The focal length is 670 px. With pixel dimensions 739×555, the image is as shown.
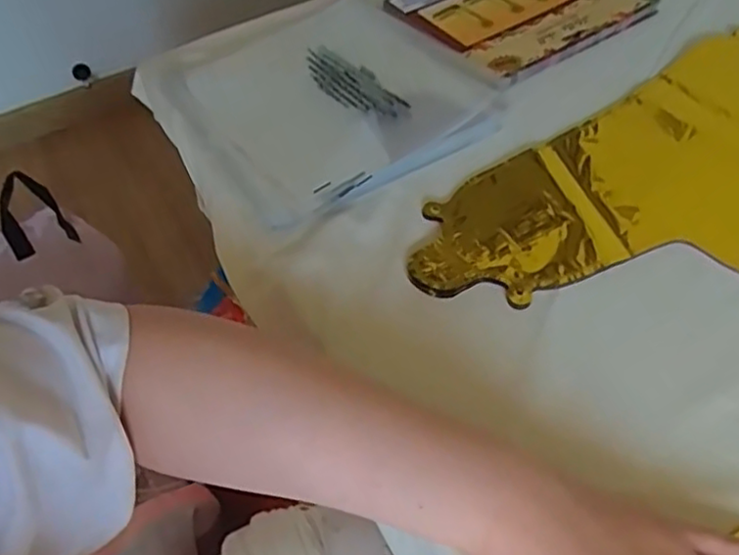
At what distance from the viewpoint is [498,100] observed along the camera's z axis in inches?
21.36

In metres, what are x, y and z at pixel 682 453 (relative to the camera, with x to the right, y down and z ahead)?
(0.169, 0.095, 0.363)

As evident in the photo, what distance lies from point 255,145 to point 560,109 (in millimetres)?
251

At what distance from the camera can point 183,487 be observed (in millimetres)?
730

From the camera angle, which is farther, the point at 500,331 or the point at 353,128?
the point at 353,128

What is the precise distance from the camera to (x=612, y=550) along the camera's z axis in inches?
11.46

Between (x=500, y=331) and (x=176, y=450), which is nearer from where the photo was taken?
(x=176, y=450)

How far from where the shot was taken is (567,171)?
503 mm

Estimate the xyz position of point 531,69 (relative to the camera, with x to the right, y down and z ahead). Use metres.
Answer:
(0.138, -0.177, 0.578)

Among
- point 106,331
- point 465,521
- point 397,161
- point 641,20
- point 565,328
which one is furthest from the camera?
point 641,20

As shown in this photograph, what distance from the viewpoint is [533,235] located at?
1.510ft

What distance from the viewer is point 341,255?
46.4cm

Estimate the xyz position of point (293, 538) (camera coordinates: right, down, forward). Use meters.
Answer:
(-0.059, 0.201, 0.514)

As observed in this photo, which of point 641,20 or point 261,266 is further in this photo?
point 641,20

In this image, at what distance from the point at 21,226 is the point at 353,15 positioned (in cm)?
78.3

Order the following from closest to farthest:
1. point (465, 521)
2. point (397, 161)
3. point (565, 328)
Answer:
1. point (465, 521)
2. point (565, 328)
3. point (397, 161)

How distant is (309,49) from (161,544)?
0.49m

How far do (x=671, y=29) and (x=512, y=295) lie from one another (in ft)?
1.17

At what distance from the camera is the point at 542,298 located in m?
0.43

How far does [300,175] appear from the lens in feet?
1.67

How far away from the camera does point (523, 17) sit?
62.8 centimetres

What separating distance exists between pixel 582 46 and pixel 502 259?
0.873 feet

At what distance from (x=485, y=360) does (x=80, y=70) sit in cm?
180.5
